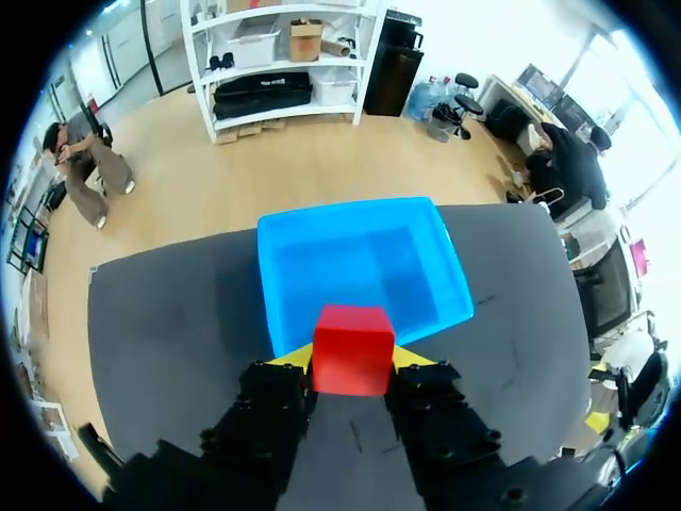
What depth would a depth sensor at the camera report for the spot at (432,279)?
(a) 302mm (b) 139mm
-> a
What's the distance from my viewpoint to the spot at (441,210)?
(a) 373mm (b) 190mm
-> a
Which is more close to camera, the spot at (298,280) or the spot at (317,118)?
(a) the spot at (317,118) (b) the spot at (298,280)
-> b
